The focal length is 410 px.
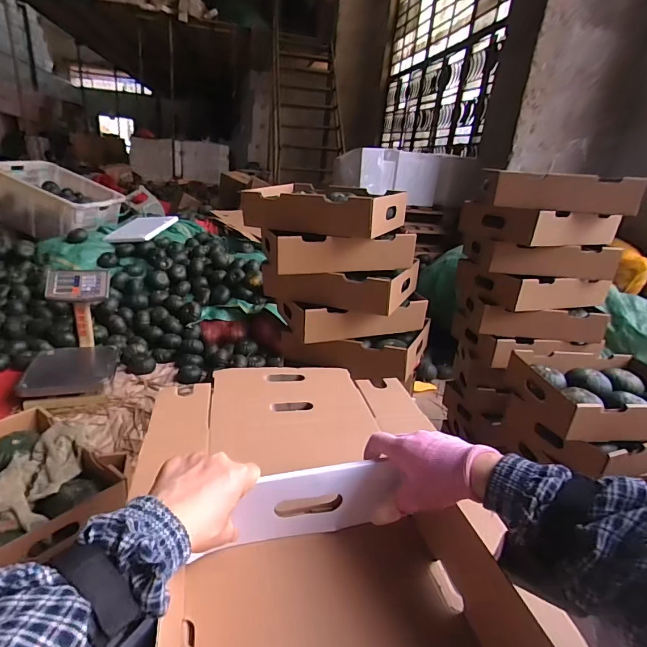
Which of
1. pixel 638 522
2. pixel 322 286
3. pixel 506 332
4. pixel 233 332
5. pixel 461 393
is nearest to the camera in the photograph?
pixel 638 522

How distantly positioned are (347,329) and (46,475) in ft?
2.19

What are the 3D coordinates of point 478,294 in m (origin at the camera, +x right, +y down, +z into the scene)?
(0.438, -0.081, 1.162)

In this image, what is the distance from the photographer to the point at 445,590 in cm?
40.3

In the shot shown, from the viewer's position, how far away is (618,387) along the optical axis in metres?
0.96

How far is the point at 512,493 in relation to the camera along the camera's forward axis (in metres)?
0.33

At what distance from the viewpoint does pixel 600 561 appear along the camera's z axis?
278 millimetres

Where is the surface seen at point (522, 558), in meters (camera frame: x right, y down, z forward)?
(0.161, 0.189, 0.331)

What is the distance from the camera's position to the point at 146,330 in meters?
1.89

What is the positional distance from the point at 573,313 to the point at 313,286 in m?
0.73

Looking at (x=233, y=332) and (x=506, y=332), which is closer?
(x=506, y=332)

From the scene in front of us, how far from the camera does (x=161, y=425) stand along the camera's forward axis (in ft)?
1.94

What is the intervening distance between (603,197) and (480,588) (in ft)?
3.15

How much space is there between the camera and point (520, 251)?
1.05 metres

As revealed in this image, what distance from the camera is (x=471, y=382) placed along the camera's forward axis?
121.9 cm

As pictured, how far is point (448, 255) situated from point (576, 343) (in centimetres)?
101.9

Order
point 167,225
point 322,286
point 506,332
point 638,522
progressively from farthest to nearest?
point 167,225, point 506,332, point 322,286, point 638,522

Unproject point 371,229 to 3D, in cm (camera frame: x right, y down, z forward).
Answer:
(10.3, -20.4, 88.5)

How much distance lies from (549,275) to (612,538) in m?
0.93

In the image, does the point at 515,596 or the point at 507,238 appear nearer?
the point at 515,596

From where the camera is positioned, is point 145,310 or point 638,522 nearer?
point 638,522

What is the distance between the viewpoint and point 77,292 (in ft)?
5.60

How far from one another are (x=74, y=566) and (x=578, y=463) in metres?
0.93
